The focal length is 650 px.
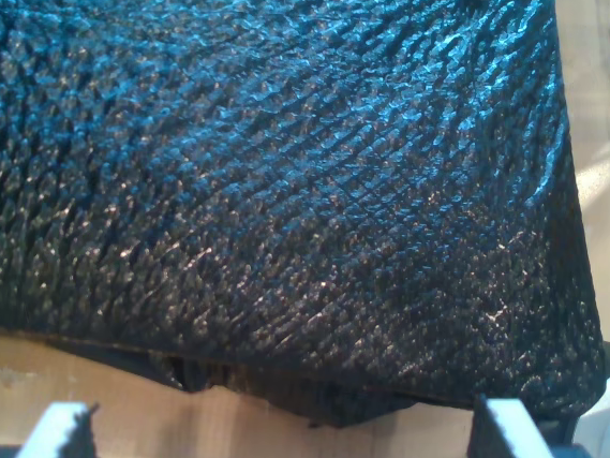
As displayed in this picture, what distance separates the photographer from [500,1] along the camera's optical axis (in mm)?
335

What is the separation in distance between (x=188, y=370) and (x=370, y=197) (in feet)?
0.384

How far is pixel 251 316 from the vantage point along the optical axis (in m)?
0.226

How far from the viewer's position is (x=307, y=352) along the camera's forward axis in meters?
0.225

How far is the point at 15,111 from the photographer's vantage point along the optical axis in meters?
0.242

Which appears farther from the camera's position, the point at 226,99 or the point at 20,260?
the point at 226,99

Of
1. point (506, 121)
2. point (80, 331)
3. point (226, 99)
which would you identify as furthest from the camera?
point (506, 121)

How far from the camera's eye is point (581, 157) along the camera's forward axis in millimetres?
412

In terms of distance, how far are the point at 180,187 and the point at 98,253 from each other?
37 millimetres

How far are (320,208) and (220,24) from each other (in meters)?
0.095

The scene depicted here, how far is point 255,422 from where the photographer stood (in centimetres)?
30.7

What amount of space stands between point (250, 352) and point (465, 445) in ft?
0.513

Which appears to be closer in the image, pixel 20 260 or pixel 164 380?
pixel 20 260

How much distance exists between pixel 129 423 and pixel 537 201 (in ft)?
0.671

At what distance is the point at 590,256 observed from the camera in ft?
1.268

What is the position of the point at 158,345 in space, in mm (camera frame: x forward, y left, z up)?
(223, 50, -40)

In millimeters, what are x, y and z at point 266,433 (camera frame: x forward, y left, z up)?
(306, 18, -96)

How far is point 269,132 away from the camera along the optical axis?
25.9 cm

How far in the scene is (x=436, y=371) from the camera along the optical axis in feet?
0.765

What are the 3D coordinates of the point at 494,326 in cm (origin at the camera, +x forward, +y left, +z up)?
(24.5, -7.1, -3.6)

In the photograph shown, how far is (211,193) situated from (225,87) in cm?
5.0

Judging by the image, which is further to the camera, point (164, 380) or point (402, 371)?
point (164, 380)

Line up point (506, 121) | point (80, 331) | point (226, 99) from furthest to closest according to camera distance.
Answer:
point (506, 121) → point (226, 99) → point (80, 331)
